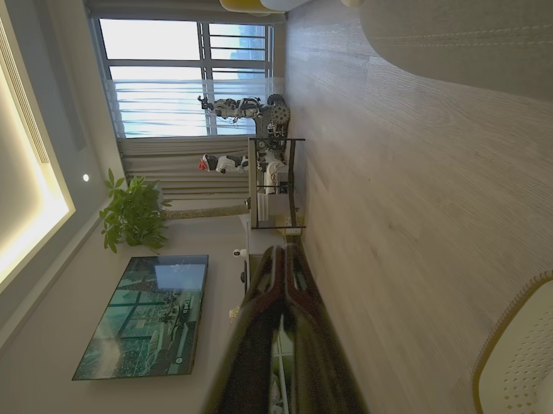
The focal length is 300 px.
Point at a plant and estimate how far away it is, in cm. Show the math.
Position in the image: (133, 214)
Edge pixels: (101, 209), (162, 214)
Size in the image = √((162 - 101)² + (214 - 209)²) = 61 px
Physical size ≈ 74.2 cm
Depth = focal length × physical size / size in the image = 300 × 74.2 / 61 = 364.9 cm
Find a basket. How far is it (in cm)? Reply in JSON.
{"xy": [536, 344], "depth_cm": 39.0}
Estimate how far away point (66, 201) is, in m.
3.281
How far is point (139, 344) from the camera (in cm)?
233.7
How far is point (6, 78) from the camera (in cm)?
274.0
